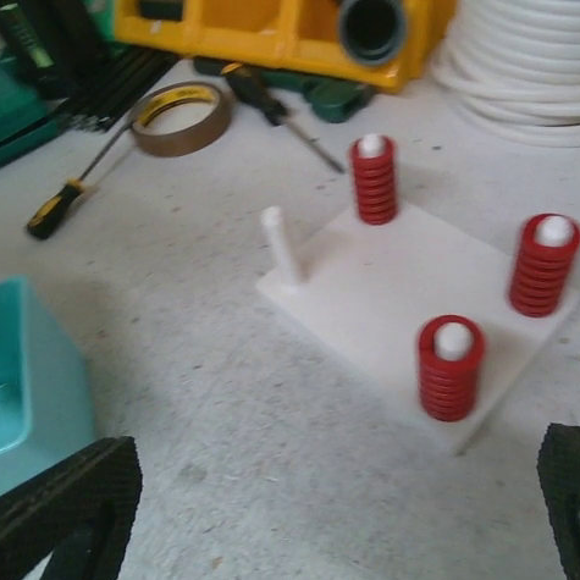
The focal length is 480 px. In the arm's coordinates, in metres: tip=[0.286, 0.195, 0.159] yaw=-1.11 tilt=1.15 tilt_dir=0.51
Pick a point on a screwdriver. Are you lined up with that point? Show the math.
Screwdriver: pixel (43, 225)
Spot straight below the gripper: (371, 574)
Gap right in the image: about -0.253 m
Gap up in the image: about 0.244 m
Image right, in the arm's axes = (cos(yaw), sin(yaw)) = (cos(-1.11), sin(-1.11)) = (0.445, -0.896)
Image up, in the arm's axes = (-sin(yaw), cos(yaw)) = (0.896, 0.445)
Move = gap right * image right + gap up * image up = -0.253 * (0.445, -0.896) + 0.244 * (0.896, 0.445) = (0.106, 0.335) m
Goal = tip + move = (0.286, 0.195) + (0.106, 0.335) = (0.392, 0.530) m
Length of the move = sqrt(0.106^2 + 0.335^2) = 0.351 m
Lined up (within 0.02 m)? 0.351 >= 0.02, so no
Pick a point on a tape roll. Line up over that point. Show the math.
Tape roll: pixel (195, 137)
Spot straight below the gripper: (371, 574)
Gap right in the image: about -0.140 m
Gap up in the image: about 0.339 m
Image right, in the arm's axes = (cos(yaw), sin(yaw)) = (cos(-1.11), sin(-1.11)) = (0.445, -0.896)
Image up, in the arm's axes = (-sin(yaw), cos(yaw)) = (0.896, 0.445)
Move = gap right * image right + gap up * image up = -0.140 * (0.445, -0.896) + 0.339 * (0.896, 0.445) = (0.241, 0.276) m
Goal = tip + move = (0.286, 0.195) + (0.241, 0.276) = (0.527, 0.471) m
Length of the move = sqrt(0.241^2 + 0.276^2) = 0.366 m
Lined up to begin with (within 0.02 m)? 0.366 >= 0.02, so no
